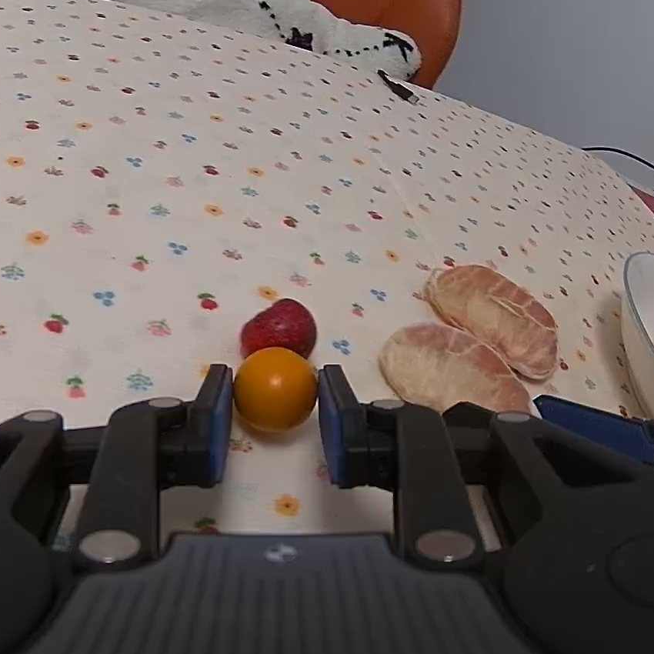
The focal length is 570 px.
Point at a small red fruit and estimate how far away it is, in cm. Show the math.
Pixel: (280, 325)
Opposite edges: (242, 327), (316, 328)
Apparent size = √((316 - 242)² + (328 - 327)²) = 74 px
True size ≈ 2.4 cm
Distance = focal length · true size / apparent size = 570 · 2.4 / 74 = 18.5 cm
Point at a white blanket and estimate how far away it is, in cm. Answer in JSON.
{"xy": [252, 0], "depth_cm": 76.3}
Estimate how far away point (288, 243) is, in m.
0.25
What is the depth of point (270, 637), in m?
0.05
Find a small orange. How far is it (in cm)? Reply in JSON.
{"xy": [275, 390], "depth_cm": 15.0}
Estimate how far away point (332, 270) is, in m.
0.25
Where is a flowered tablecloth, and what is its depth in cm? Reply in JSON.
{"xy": [15, 190], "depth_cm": 21.0}
